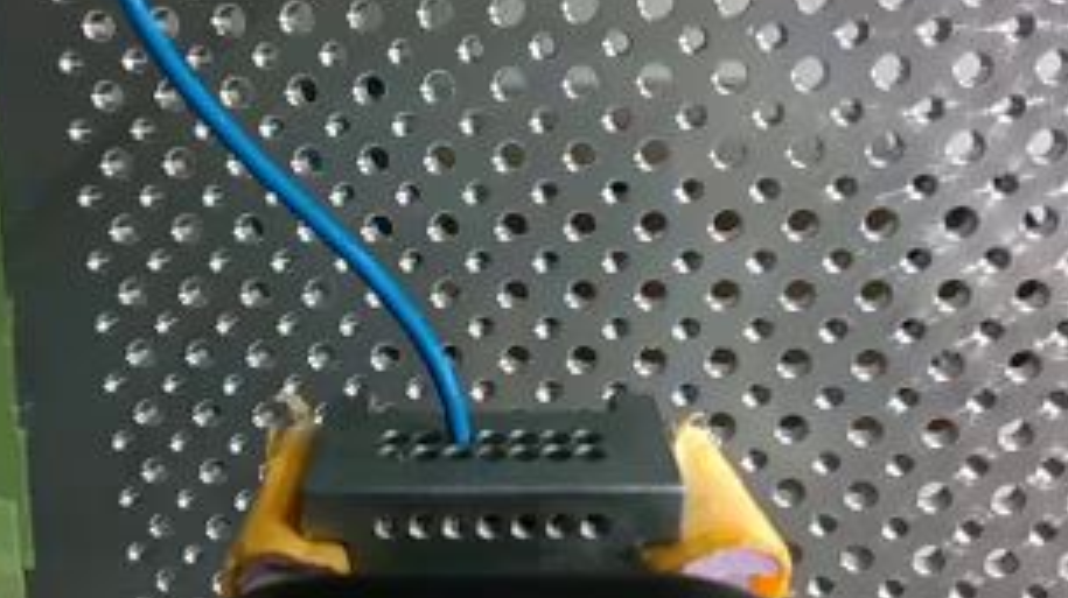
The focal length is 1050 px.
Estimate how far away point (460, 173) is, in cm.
30.3
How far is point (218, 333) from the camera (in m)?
0.33
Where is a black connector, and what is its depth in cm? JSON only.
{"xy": [491, 477], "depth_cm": 11.3}
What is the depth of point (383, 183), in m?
0.31
